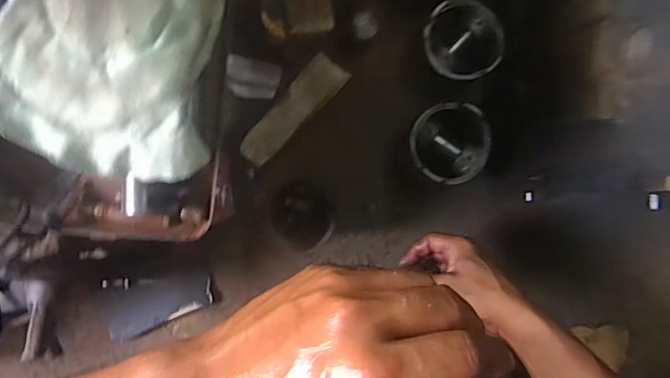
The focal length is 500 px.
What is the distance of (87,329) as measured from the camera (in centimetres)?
63.1

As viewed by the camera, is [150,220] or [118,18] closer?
[118,18]

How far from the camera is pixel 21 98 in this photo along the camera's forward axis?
0.233 m

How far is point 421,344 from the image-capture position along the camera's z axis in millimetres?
190

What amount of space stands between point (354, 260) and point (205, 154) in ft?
1.410

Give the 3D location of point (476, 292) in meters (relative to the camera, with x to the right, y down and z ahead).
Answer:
(0.134, 0.098, 0.475)

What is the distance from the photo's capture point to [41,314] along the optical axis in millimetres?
316

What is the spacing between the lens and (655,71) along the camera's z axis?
414 millimetres

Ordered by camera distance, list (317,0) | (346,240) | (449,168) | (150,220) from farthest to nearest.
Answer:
(346,240)
(449,168)
(317,0)
(150,220)

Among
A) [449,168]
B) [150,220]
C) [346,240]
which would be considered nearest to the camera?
[150,220]

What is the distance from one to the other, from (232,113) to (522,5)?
371 millimetres

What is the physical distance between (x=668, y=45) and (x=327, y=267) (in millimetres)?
354

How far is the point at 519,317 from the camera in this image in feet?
1.505

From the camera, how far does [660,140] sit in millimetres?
409

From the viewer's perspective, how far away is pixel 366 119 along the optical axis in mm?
664

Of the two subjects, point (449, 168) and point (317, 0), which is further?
point (449, 168)

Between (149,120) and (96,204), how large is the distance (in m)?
0.084

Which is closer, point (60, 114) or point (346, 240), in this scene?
point (60, 114)

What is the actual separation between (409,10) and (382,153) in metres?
0.181

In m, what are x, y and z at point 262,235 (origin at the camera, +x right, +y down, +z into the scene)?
(-0.093, 0.060, 0.641)

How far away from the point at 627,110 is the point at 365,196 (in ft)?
1.063

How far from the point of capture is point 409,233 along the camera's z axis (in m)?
0.654

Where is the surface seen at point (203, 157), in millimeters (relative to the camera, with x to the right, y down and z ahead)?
(-65, -16, 247)
